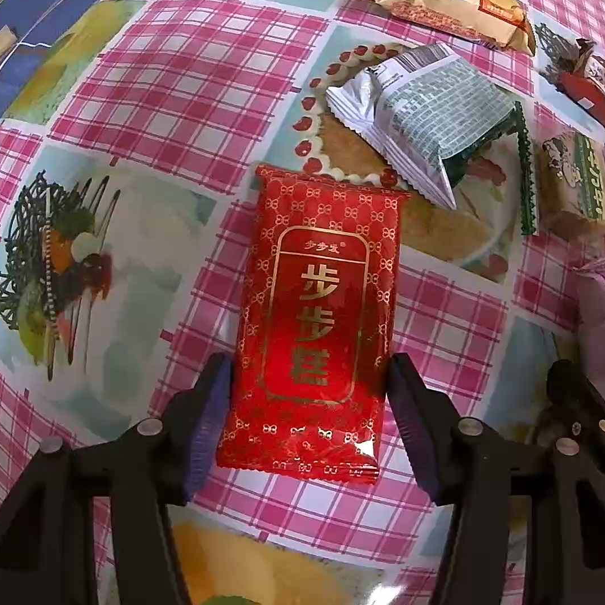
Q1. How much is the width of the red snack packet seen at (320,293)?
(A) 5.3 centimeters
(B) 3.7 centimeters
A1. A

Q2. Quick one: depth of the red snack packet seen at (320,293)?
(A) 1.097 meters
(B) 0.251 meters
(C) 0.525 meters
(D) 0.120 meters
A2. D

